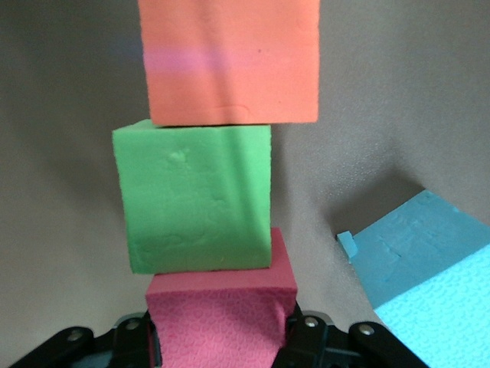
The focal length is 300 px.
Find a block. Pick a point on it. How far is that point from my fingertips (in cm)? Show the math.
Where the fingertips would meet: at (227, 293), depth: about 16.4 cm
Block: at (227, 61), depth: about 10.0 cm
Forward = object depth - fingertip depth = 10.0 - 16.4 = -6.4 cm
Right of the fingertips: about 0.4 cm
Down from the fingertips: about -10.2 cm
Total distance = sqrt(forward^2 + right^2 + down^2) = sqrt((-6.4)^2 + 0.4^2 + (-10.2)^2) = 12.0 cm
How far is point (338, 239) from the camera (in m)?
0.178
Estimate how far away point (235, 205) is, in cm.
11.5
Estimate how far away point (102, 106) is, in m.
0.169
